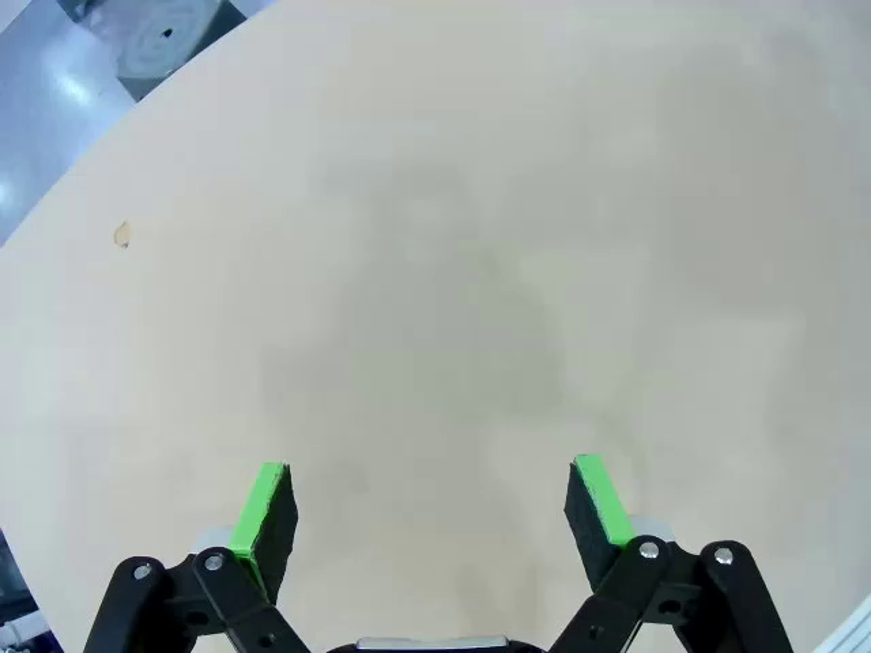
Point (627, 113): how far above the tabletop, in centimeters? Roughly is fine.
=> It's 0 centimeters up.
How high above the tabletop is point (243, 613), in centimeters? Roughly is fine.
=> Its height is 17 centimeters.
